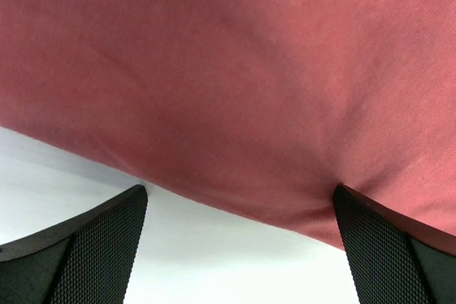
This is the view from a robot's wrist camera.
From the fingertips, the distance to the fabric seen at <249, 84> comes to 5.4 cm.
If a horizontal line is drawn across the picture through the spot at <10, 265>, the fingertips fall above it.
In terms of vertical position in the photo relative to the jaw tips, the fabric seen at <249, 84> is further up.
